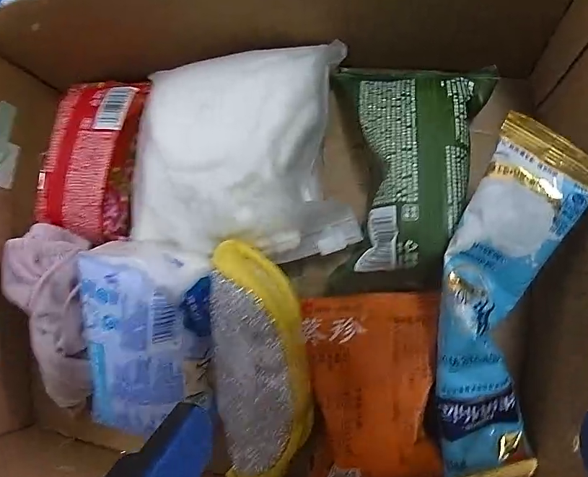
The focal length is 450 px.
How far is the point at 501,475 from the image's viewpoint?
155 mm

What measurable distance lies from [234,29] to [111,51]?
7.9cm

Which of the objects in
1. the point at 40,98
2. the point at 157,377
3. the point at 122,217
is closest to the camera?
the point at 157,377

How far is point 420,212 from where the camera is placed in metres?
0.166

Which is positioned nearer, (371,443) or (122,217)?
(371,443)

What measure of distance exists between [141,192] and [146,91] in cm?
7.1

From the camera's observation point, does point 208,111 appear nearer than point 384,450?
No

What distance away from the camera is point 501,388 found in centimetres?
14.9

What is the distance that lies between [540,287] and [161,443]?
0.170 metres

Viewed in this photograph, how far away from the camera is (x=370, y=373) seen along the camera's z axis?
17.6 centimetres

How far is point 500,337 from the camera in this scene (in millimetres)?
192

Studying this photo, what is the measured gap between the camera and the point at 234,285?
6.87 inches

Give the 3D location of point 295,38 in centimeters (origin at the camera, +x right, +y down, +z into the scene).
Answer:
(-0.3, -10.0, 20.8)

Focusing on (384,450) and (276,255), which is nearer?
(384,450)

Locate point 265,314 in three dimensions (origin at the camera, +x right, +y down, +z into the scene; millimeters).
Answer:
(-11, 28, 167)

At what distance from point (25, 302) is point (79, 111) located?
4.23 inches

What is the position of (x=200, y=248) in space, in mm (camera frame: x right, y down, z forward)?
(-42, 4, 194)

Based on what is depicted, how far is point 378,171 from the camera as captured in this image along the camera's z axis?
0.184 m

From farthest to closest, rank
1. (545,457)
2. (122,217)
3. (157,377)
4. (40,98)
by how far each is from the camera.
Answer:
(40,98) → (122,217) → (157,377) → (545,457)

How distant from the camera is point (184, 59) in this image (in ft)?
0.768

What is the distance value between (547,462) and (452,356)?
66 millimetres

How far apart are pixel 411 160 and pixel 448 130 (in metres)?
0.021

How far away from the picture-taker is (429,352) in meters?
0.169
